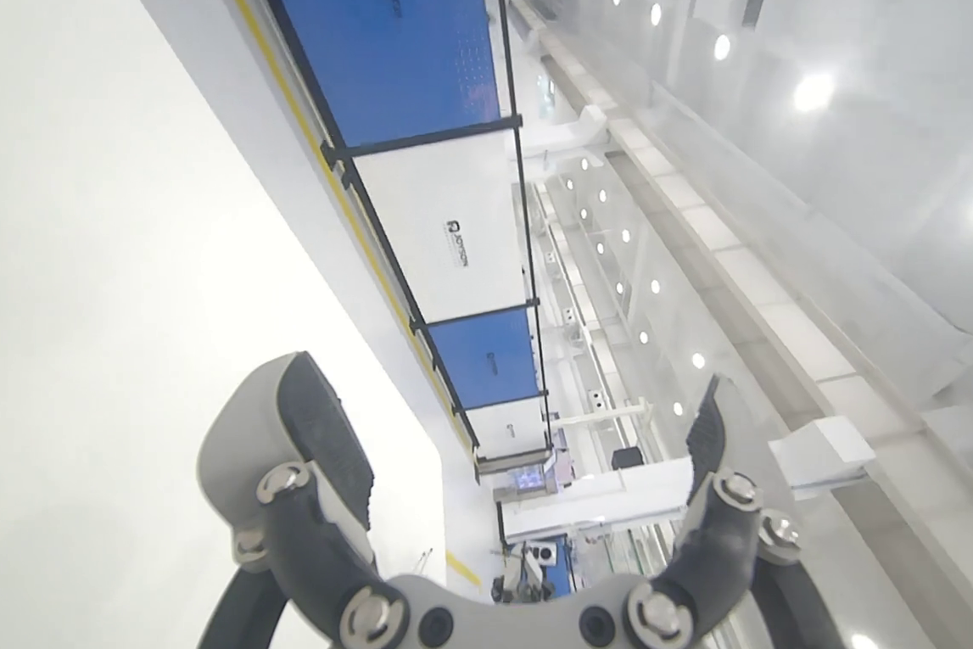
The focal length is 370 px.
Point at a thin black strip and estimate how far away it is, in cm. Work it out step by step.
Location: (510, 123)
Opposite edges: (335, 156), (522, 120)
Span in pixels = √((522 - 335)² + (156 - 120)²) = 190 px
Actual span ≈ 82.3 cm
Distance from the camera = focal length × actual span / span in pixels = 370 × 82.3 / 190 = 160.3 cm
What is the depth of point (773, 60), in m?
3.626
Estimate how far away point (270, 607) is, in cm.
7.8
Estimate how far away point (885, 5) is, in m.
2.792
